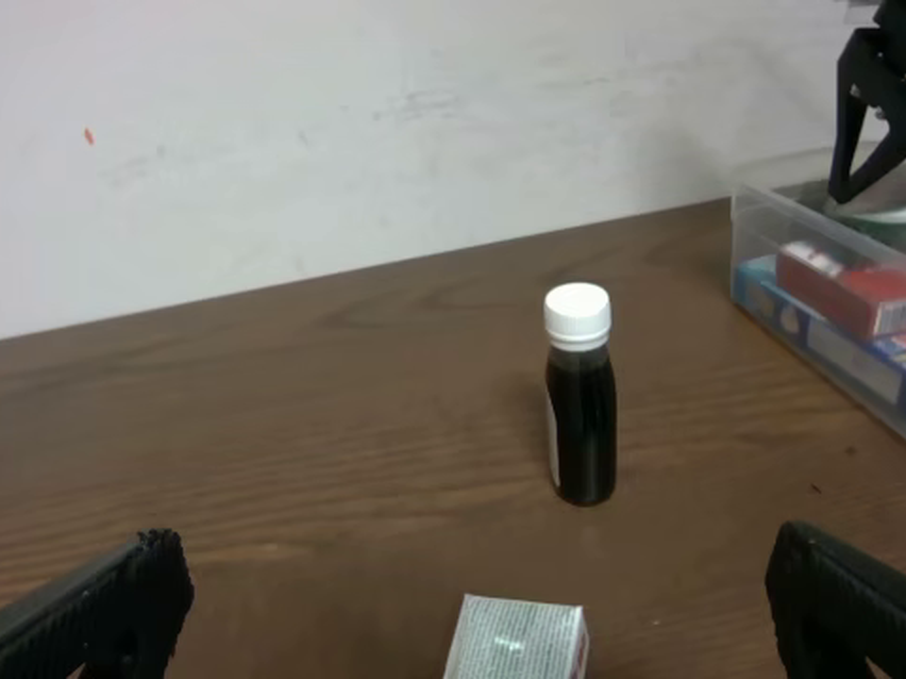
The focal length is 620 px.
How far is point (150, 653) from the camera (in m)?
0.09
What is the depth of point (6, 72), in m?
0.49
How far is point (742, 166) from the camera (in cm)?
43.8
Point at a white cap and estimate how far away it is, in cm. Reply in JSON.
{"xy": [578, 300], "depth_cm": 27.8}
